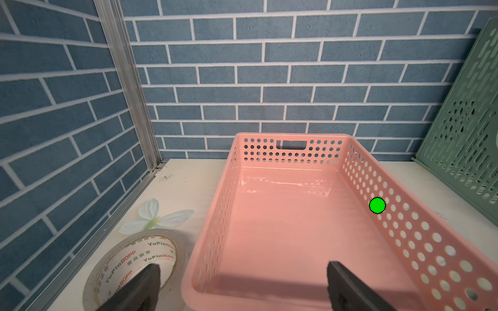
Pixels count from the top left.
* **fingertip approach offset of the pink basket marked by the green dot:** 15cm.
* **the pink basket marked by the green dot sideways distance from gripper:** 20cm to the right.
